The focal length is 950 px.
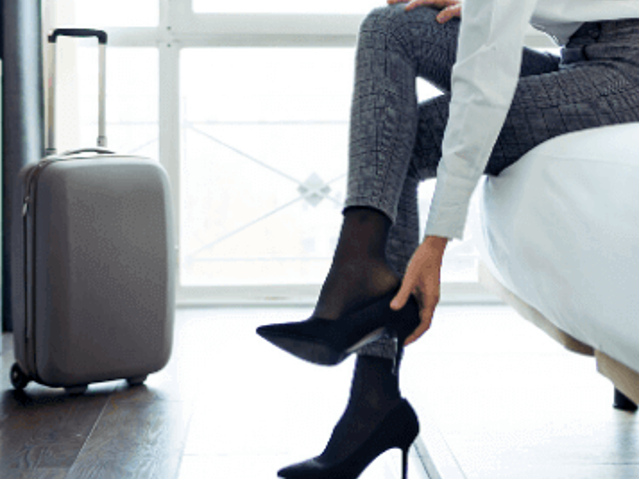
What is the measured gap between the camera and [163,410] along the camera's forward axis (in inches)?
70.5

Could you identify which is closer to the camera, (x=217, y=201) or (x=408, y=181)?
(x=408, y=181)

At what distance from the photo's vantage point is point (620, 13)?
1.26m

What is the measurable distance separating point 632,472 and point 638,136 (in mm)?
694

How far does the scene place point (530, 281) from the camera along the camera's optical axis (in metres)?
1.17

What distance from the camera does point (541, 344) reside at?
2.42 m

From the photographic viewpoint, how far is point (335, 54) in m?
3.17

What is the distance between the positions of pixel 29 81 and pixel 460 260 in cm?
165

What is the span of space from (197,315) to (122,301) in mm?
970

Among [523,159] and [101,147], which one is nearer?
[523,159]

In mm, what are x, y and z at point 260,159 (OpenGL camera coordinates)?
(-208, 280, -3330)

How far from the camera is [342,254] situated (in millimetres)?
1154

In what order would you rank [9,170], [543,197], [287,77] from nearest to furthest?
1. [543,197]
2. [9,170]
3. [287,77]

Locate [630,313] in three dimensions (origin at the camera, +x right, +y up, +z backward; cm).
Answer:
(27, -6, -85)

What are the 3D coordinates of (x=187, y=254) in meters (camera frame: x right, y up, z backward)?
(-0.45, -0.05, -3.18)

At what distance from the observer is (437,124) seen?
1.28 metres

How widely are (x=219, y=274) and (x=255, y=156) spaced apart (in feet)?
1.46

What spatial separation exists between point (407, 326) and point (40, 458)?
69cm

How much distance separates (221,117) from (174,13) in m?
0.47

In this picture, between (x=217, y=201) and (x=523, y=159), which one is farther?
(x=217, y=201)

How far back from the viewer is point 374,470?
1476 mm

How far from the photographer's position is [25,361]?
1841 mm

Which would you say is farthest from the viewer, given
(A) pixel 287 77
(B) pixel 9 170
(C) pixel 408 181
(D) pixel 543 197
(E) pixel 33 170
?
(A) pixel 287 77
